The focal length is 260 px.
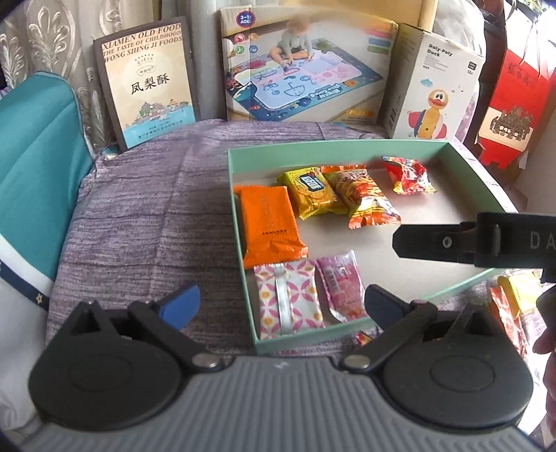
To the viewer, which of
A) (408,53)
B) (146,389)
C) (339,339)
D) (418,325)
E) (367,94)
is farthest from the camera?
(367,94)

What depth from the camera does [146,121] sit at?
15.55 inches

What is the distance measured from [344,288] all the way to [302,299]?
4.6 cm

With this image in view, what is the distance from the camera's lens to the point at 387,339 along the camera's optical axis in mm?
68

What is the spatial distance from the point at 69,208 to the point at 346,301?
0.45m

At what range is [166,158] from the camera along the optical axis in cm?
38.9

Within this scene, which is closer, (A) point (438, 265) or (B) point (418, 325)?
(B) point (418, 325)

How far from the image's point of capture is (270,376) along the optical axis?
2.16 inches

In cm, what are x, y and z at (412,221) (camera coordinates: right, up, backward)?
(18.4, 0.3, -32.7)

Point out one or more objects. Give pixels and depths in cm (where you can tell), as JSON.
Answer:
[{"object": "green tray", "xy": [240, 222]}, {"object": "orange packet", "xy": [269, 226], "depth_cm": 28.6}, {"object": "patterned packet", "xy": [287, 300], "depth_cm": 24.2}, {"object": "pink packet", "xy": [342, 287], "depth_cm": 25.4}]

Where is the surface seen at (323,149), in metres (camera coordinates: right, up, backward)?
(0.060, 0.102, -0.347)

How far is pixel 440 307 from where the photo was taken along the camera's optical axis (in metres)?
0.25

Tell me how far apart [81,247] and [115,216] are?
69mm

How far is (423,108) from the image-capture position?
39.5 centimetres

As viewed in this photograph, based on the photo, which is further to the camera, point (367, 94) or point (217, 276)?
point (367, 94)

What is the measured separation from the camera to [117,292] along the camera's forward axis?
0.25 meters

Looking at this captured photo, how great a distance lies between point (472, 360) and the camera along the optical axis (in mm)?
48

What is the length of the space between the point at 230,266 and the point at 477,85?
2.449 ft
